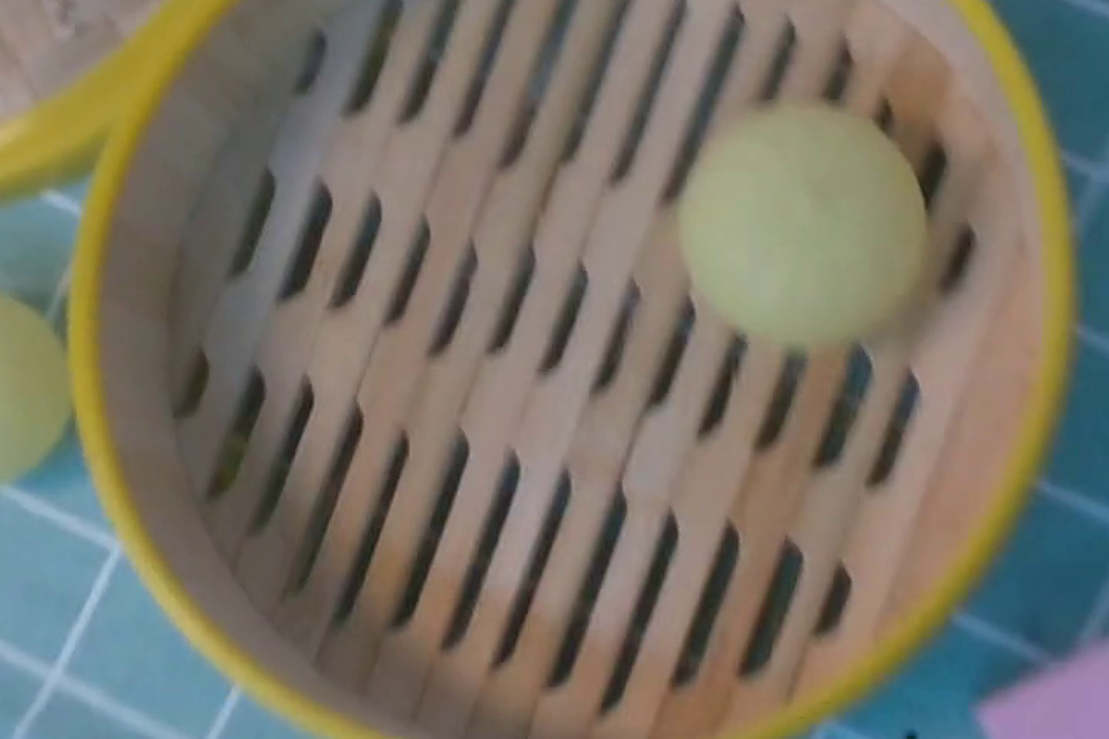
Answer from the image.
What's the grasp width for the yellow-green bun located at (803,214)? A rough figure will do.
Answer: roughly 0.05 m
In the actual world, the basket located at (559,536) is how far from the yellow-green bun located at (803,214)? A rough figure will do.
Answer: Straight line: 0.10 m.
